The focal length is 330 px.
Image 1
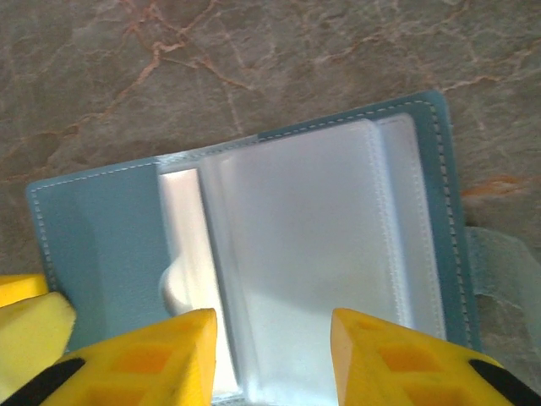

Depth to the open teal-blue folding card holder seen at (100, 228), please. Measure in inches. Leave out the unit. 5.1
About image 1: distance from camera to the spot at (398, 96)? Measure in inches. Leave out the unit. 4.1
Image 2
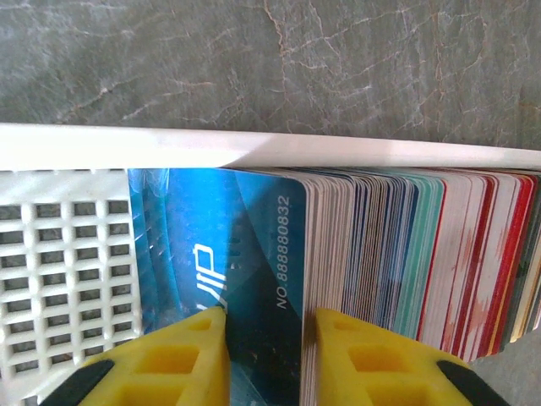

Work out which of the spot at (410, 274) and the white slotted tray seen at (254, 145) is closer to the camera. white slotted tray seen at (254, 145)
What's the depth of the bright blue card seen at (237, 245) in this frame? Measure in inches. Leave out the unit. 3.3
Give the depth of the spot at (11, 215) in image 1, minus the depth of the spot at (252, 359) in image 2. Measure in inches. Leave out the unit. 3.3
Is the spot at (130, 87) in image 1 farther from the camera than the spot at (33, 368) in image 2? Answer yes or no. Yes.
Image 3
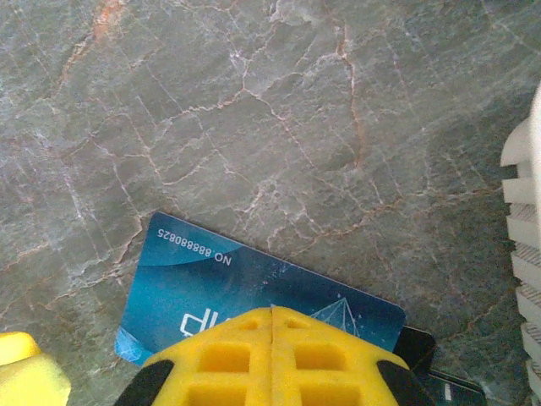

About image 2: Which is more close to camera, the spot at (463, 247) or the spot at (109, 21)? spot at (109, 21)
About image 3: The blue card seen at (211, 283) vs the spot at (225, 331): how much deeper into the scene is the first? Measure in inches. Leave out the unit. 1.2
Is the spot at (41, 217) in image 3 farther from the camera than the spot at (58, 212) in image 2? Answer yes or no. Yes.
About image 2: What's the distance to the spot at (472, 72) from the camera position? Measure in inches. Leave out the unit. 7.0
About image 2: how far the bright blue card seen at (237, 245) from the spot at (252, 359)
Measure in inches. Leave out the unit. 1.2
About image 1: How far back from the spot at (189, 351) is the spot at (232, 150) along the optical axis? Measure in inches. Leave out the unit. 1.9
